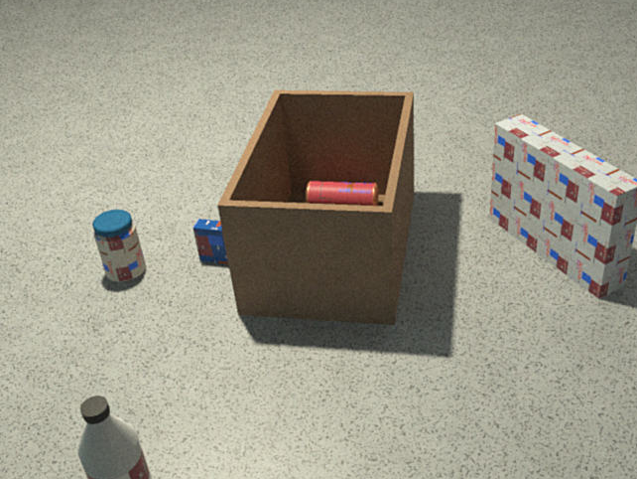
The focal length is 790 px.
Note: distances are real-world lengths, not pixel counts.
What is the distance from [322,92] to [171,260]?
414mm

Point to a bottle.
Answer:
(118, 471)

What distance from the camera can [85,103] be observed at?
1984 mm

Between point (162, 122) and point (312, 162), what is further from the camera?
point (162, 122)

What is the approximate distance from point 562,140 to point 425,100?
62.3 centimetres

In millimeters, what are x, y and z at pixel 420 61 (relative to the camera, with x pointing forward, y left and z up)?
(2041, -265, 465)

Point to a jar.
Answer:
(118, 245)

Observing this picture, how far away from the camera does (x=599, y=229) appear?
120.2 cm

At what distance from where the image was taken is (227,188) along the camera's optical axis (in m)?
1.207

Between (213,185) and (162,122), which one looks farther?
(162,122)

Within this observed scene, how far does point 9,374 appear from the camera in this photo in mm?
1236

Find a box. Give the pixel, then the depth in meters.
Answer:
[565,204], 1.254 meters

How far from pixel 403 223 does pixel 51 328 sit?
0.612 meters

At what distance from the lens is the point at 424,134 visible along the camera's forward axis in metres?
1.733

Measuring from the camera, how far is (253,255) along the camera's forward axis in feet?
3.999

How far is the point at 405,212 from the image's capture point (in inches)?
53.39

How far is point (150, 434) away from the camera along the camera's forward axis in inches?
43.91

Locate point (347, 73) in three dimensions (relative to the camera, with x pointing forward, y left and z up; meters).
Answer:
(2.016, -0.075, 0.427)

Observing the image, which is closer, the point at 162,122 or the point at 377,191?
the point at 377,191

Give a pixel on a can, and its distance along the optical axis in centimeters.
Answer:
(342, 193), 148.2 centimeters

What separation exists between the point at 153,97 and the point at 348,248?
999 millimetres
